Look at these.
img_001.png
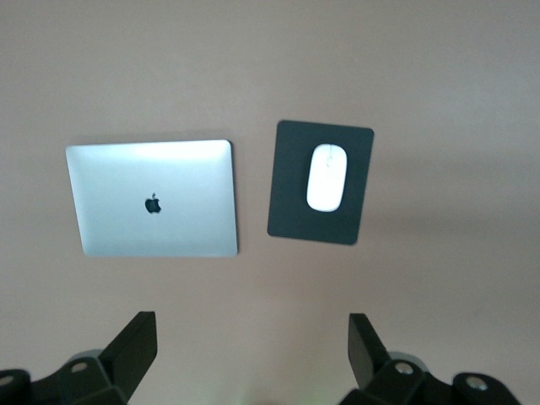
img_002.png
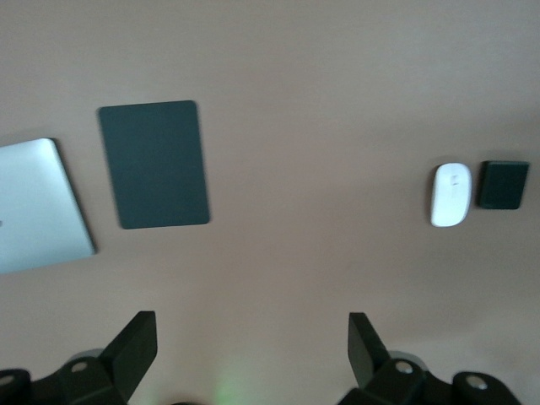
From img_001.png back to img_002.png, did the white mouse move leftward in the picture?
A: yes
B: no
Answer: B
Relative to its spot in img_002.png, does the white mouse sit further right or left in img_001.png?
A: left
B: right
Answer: A
